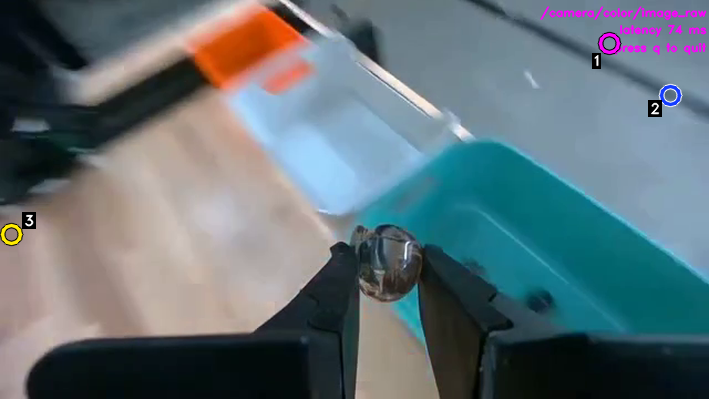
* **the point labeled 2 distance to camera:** 141 cm.
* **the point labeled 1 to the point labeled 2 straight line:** 36 cm.
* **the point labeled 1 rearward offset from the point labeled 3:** 120 cm.
